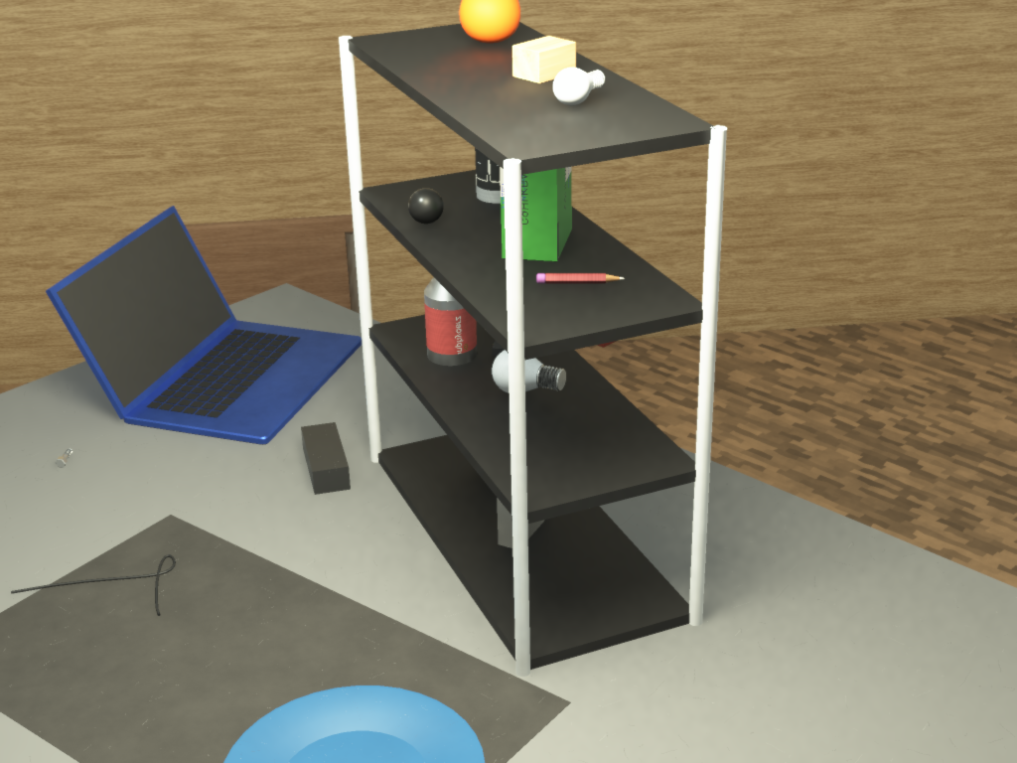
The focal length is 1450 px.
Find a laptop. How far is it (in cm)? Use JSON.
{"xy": [188, 342], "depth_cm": 216.8}
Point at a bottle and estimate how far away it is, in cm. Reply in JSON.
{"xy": [448, 328], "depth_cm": 169.7}
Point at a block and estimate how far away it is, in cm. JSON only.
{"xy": [325, 458], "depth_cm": 185.3}
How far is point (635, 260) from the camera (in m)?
1.526
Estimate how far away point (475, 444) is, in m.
1.554
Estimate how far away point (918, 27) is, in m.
3.926
